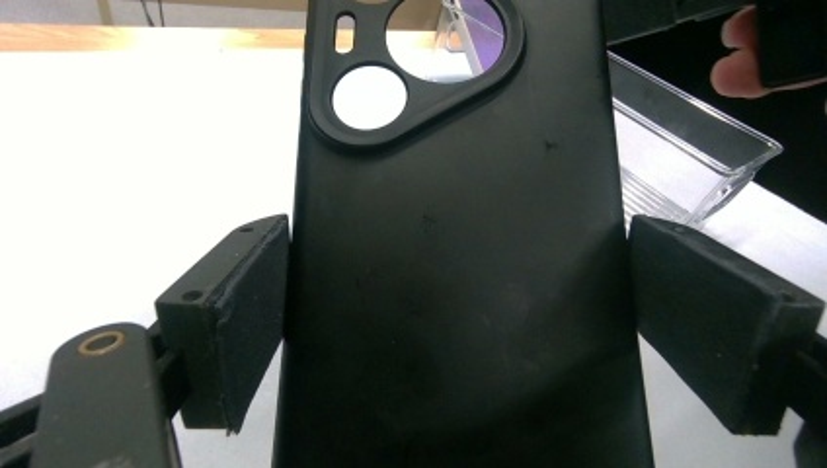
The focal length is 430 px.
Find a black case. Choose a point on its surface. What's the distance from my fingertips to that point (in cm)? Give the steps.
Where the fingertips would meet: at (451, 241), depth ≈ 11.2 cm
Black case: at (461, 365), depth ≈ 8.1 cm
Ahead = object depth − fingertip depth = 8.1 − 11.2 = -3.1 cm
Right of the fingertips ≈ -0.1 cm
Down from the fingertips ≈ 2.3 cm
Straight-line distance = √(ahead² + right² + down²) = √((-3.1)² + (-0.1)² + 2.3²) = 3.9 cm
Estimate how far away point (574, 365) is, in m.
0.081
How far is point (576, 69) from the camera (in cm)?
9.6
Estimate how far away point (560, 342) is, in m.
0.082
